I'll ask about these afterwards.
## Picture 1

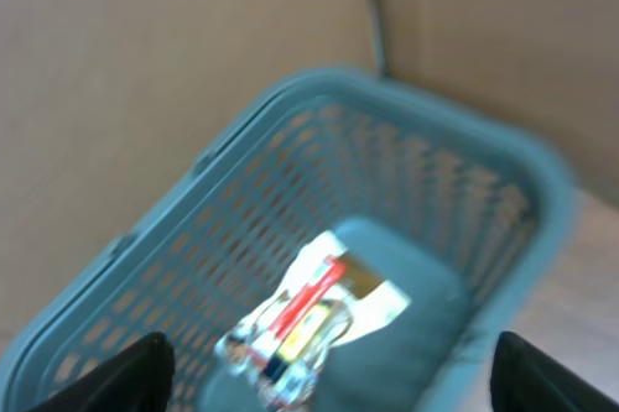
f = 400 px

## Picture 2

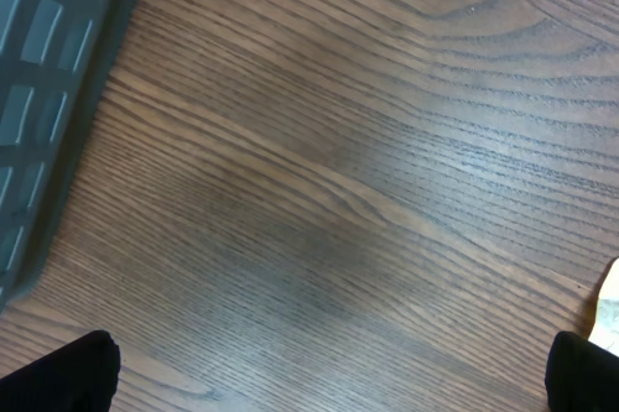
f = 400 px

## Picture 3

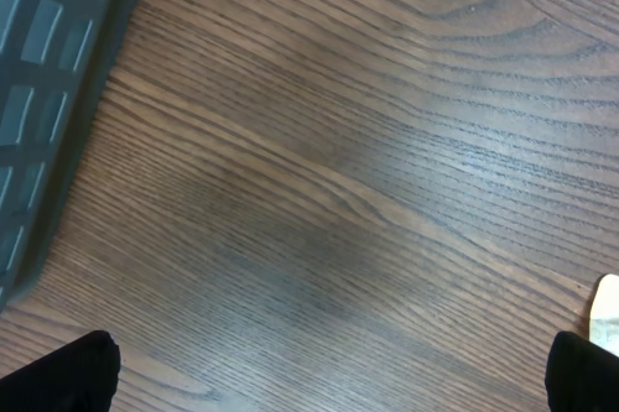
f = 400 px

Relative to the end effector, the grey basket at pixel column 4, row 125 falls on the left.
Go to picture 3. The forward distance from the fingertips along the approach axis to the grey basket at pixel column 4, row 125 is 9.1 centimeters.
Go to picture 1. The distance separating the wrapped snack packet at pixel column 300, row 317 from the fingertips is 42.1 centimeters.
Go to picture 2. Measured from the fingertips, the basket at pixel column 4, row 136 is 16.4 centimeters away.
